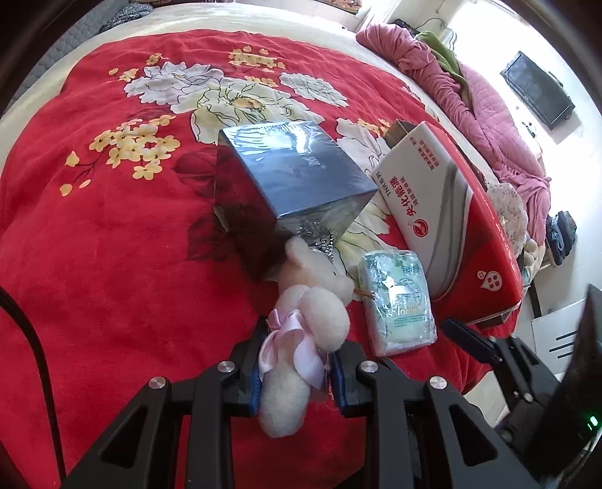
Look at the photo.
point (x=453, y=274) depth estimate: 164mm
point (x=346, y=71) range from camera: 366mm
point (x=464, y=168) distance from lens: 152mm
point (x=449, y=352) depth: 173mm
which farther point (x=435, y=153) vs point (x=265, y=357): point (x=435, y=153)
